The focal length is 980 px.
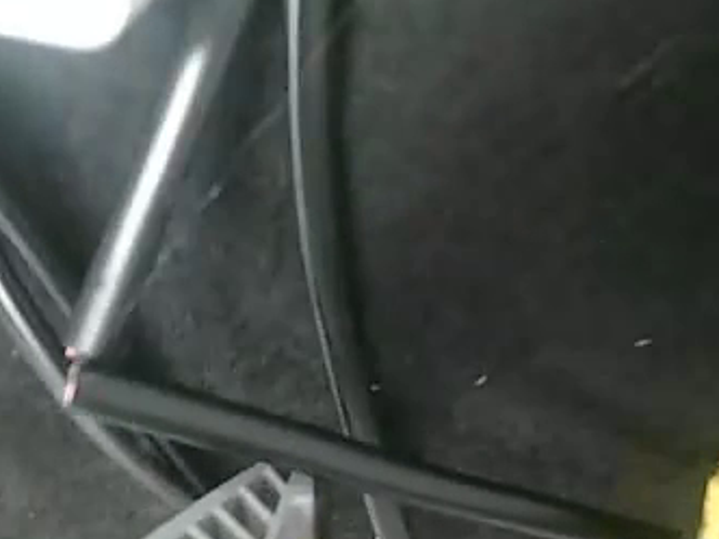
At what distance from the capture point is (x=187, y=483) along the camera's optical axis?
137mm

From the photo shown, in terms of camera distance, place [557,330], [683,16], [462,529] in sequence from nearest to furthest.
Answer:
[683,16] → [557,330] → [462,529]

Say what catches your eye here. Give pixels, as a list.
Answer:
- black cord [401,470]

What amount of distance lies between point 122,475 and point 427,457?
0.04 metres

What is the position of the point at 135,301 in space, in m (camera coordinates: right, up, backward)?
(-0.026, -0.004, -0.114)

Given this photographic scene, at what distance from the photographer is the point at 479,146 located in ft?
0.34

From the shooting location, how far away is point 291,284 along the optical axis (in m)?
0.12

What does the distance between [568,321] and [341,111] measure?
37mm

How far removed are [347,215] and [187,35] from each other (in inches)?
0.99

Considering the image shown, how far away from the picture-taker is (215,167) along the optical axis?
0.358 ft

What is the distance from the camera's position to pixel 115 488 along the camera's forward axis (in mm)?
140

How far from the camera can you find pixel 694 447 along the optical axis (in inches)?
4.93

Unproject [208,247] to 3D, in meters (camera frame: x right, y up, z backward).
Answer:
(-0.017, 0.002, -0.115)

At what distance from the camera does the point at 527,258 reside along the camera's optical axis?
0.367 ft

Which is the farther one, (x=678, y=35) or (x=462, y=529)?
(x=462, y=529)

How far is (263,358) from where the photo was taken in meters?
0.12

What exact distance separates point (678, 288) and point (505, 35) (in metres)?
0.04

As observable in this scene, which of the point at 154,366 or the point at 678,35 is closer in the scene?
the point at 678,35
